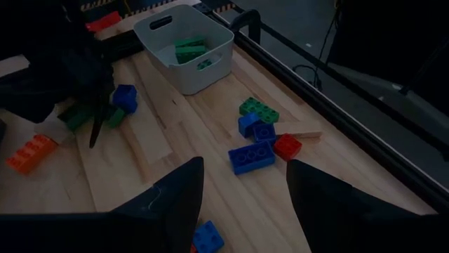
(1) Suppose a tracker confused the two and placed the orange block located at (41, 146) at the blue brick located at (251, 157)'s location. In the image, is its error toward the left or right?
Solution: right
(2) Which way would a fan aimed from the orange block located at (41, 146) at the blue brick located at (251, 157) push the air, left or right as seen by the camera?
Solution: right
